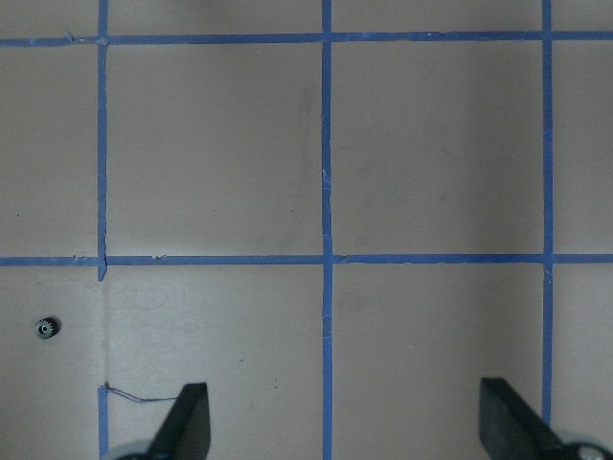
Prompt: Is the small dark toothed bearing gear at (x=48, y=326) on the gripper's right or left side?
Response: Left

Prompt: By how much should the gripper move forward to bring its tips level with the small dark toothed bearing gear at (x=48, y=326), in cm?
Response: 31.3 cm

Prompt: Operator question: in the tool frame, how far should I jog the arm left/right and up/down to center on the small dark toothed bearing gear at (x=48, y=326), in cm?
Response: 29.4 cm to the left, 8.2 cm down

